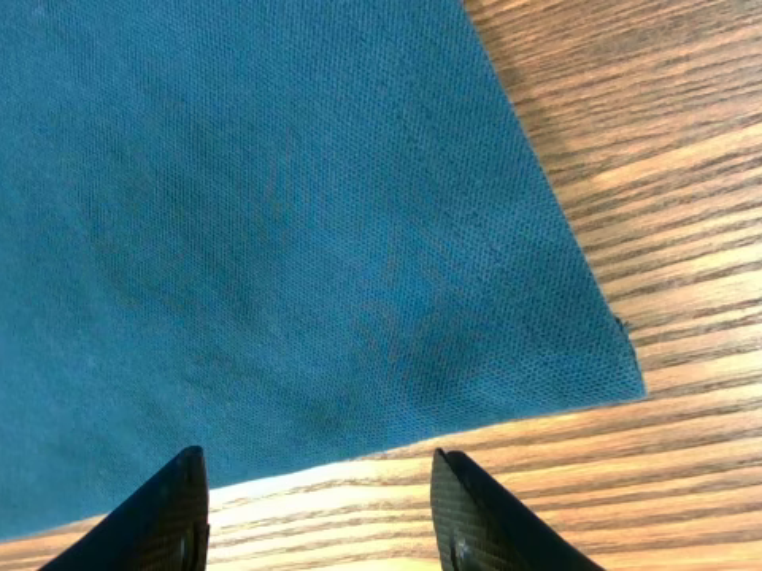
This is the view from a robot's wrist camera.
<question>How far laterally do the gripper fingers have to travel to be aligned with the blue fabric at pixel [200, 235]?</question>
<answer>Probably 1.5 inches to the left.</answer>
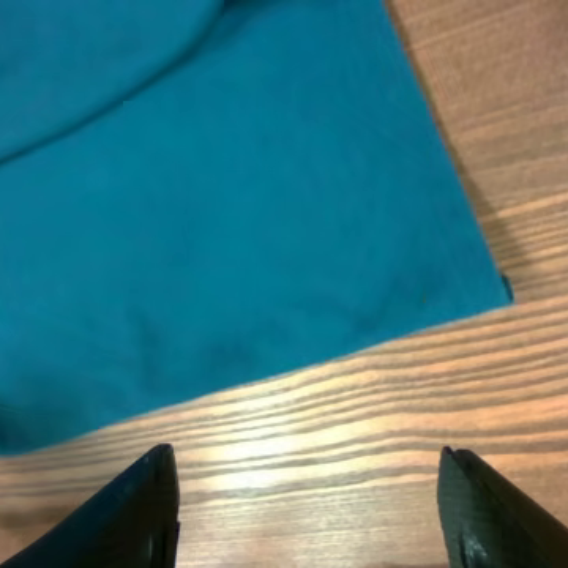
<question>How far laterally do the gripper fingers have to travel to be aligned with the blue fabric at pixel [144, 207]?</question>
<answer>Probably 4.5 inches to the left.</answer>
